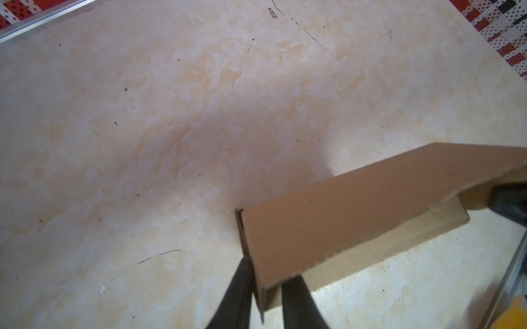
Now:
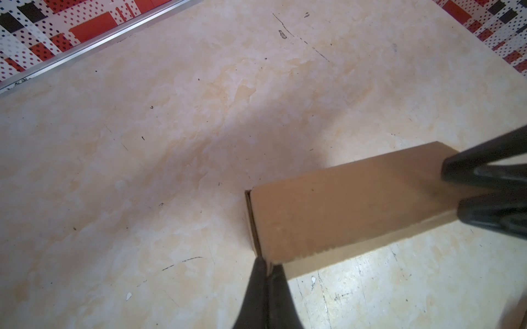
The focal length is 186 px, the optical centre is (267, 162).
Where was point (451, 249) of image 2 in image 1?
[429, 242]
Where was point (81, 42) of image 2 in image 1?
[42, 9]
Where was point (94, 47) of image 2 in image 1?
[57, 16]
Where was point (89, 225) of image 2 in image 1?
[56, 217]
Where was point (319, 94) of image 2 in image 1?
[308, 82]
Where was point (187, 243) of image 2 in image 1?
[165, 235]
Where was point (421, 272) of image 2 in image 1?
[399, 263]
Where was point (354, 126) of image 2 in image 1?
[343, 117]
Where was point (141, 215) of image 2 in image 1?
[115, 207]
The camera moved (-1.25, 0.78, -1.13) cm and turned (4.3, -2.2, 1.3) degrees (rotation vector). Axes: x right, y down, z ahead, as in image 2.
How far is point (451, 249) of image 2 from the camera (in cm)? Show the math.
In image 1: (429, 242)
Lens distortion: small
Corrected for the turn = (429, 242) rotated by (-4.3, 2.2, -1.3) degrees = (450, 258)
Disparity in y = 258 - 249 = 9 px, too small to triangulate
Depth by eye ≈ 27.6 cm
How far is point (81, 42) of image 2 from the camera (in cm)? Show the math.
In image 1: (42, 9)
Lens distortion: small, but non-square pixels can throw off triangulation
Depth by eye ≈ 32.6 cm
